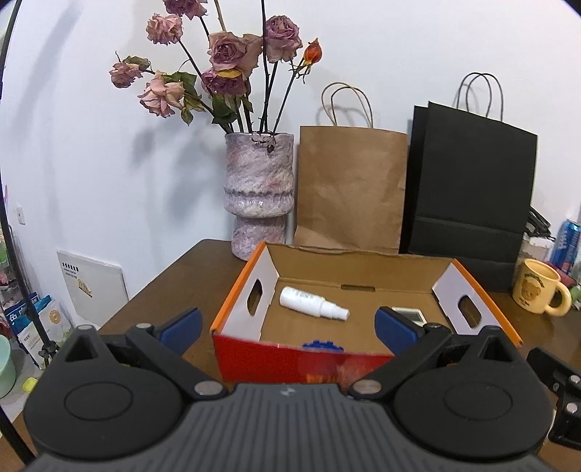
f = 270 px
Could you work out the distance between the white wall at (399, 44) and the spot at (139, 350)?
A) 416 mm B) 618 mm C) 189 mm D) 280 mm
B
Straight-line distance, the spot at (128, 355) to the spot at (378, 348)?
A) 307 mm B) 163 mm C) 575 mm D) 87 mm
A
Estimate the distance that separates the spot at (469, 130) and the spot at (183, 331).
A) 255 mm B) 496 mm
B
Quick one: the spot at (183, 331) or the white wall at (399, 44), which is farther out from the camera?
A) the spot at (183, 331) B) the white wall at (399, 44)
B
What is the depth value of the spot at (378, 348)?
A) 315 mm B) 536 mm C) 912 mm D) 185 mm
A
I'm wondering how far the spot at (96, 87) is from the spot at (436, 258).
A) 584 mm B) 966 mm C) 1597 mm D) 2641 mm
B
